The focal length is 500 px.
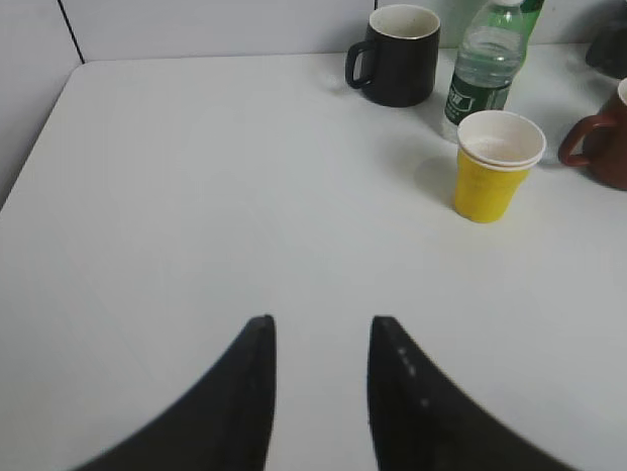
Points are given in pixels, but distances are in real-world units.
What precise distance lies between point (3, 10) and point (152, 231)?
11.69 inches

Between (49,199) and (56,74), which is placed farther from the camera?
(56,74)

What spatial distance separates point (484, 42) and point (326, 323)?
299mm

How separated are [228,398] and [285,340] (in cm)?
30.6

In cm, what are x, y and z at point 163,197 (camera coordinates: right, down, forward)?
(-14.7, -3.7, 48.5)

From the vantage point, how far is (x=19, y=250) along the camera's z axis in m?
0.44

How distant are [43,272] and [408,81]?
0.42 metres

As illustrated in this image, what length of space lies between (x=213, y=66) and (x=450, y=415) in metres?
0.64

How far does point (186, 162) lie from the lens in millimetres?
520

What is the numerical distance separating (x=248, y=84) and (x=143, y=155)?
169mm

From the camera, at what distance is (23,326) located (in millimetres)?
392

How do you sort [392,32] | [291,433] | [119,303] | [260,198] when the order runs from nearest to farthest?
1. [291,433]
2. [119,303]
3. [260,198]
4. [392,32]

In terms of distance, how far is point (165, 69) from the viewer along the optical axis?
636mm

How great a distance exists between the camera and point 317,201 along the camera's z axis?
0.48 meters

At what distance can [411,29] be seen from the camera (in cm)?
58.0

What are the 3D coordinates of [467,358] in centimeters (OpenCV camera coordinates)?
(11.4, 9.1, 37.3)

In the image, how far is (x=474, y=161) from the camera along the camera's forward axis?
1.358 feet

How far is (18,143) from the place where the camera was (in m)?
0.57

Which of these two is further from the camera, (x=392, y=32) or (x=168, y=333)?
(x=392, y=32)

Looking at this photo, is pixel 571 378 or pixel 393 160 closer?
pixel 571 378

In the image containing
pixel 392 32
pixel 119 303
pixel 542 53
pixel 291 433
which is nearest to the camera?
pixel 291 433

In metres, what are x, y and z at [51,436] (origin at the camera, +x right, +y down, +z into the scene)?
(-0.175, 0.134, 0.338)

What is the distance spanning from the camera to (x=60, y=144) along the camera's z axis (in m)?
0.54
